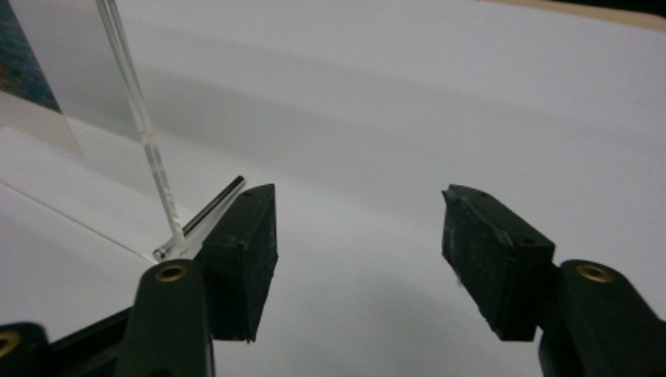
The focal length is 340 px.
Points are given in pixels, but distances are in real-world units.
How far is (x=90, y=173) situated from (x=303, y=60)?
0.195 m

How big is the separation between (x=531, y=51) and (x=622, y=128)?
4.34 inches

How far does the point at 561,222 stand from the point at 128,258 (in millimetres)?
242

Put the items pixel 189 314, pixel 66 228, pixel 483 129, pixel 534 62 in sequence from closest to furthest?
pixel 189 314
pixel 66 228
pixel 483 129
pixel 534 62

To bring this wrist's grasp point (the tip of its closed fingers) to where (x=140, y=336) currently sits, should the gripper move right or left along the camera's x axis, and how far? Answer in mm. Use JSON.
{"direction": "left", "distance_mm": 39}

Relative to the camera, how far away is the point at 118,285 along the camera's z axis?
177 mm

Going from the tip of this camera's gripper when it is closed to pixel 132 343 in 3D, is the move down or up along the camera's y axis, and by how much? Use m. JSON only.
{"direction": "down", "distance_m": 0.017}

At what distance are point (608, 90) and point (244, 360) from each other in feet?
1.063

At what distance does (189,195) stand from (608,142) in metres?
0.282

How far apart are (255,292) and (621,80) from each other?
341 mm

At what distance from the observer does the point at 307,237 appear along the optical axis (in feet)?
0.627

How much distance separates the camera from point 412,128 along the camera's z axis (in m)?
0.248

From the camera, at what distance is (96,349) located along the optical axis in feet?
0.210

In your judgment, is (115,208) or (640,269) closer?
(640,269)

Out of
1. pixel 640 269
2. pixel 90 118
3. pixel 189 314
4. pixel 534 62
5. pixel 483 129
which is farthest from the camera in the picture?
pixel 534 62

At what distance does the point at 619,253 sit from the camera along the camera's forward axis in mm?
177

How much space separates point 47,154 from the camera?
0.245 meters

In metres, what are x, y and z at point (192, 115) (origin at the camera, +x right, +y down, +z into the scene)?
(-0.110, -0.057, 0.268)

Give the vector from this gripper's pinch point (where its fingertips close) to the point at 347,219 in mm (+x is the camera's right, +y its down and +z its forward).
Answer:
(0, 11, 86)

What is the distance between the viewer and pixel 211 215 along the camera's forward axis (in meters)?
0.201

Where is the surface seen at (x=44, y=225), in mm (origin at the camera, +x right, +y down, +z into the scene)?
(-173, 23, 203)

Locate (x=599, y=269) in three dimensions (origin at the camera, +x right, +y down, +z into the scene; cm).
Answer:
(5.4, 1.6, 6.8)

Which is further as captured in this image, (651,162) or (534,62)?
(534,62)

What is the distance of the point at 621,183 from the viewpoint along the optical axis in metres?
0.208

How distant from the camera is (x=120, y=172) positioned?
0.756ft

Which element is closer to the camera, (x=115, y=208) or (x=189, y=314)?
(x=189, y=314)

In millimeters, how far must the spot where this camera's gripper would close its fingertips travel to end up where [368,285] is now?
73
